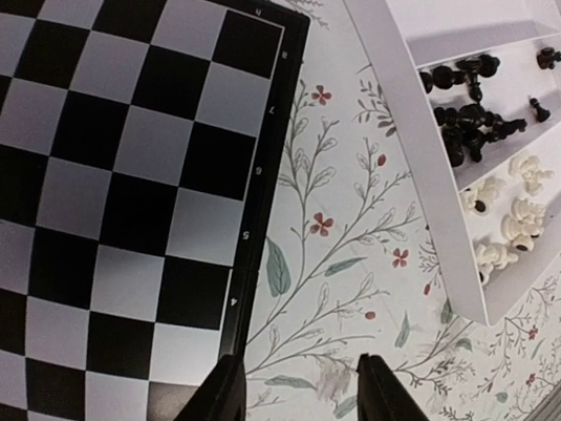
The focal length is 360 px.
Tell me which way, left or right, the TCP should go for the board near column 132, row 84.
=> Left.
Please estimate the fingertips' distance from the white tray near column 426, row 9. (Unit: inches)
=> 10.3 in.
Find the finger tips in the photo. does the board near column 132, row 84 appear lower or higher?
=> Higher.
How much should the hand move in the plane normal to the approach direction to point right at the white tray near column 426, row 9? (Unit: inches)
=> Right 3.8 in, up 4.3 in.
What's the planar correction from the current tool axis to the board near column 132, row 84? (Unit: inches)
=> Left 3.1 in, up 2.6 in.
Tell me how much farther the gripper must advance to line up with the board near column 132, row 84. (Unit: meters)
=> 0.093 m.
